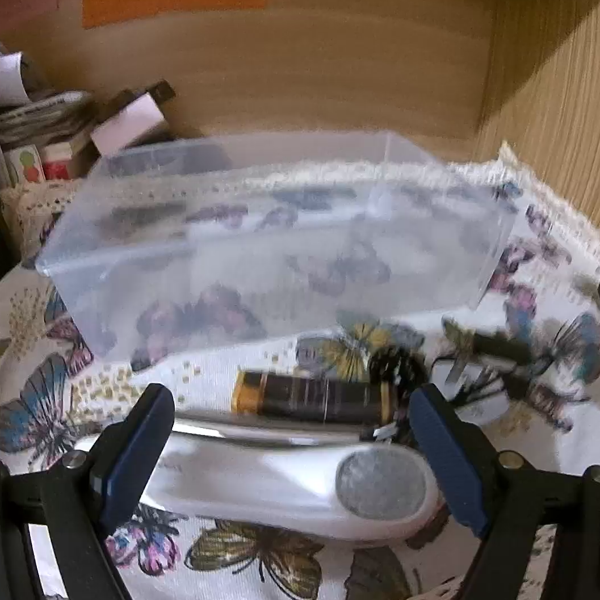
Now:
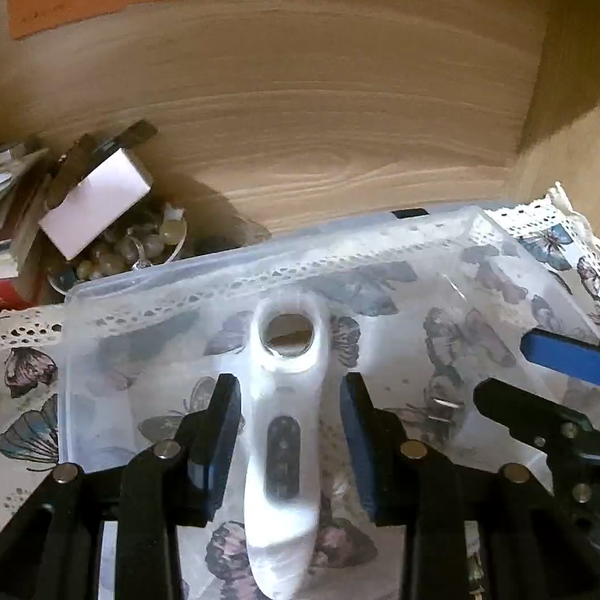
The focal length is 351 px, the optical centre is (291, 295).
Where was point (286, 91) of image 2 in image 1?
[265, 70]
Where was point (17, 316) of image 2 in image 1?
[63, 187]
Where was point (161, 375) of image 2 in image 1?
[150, 231]
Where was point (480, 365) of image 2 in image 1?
[395, 248]
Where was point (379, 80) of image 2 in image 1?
[337, 62]
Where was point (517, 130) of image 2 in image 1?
[475, 107]
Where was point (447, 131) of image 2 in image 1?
[402, 104]
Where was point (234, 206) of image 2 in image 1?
[227, 153]
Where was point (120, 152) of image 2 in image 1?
[148, 95]
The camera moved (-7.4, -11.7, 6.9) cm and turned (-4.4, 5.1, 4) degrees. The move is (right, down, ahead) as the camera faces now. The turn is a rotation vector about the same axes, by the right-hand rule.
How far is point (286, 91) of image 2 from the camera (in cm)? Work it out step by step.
Match in image 1: (265, 70)
Lens distortion: too large to triangulate
Estimated depth ≈ 24.5 cm
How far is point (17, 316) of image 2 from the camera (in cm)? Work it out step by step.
Match in image 1: (63, 187)
Lens distortion: too large to triangulate
Estimated depth ≈ 16.6 cm
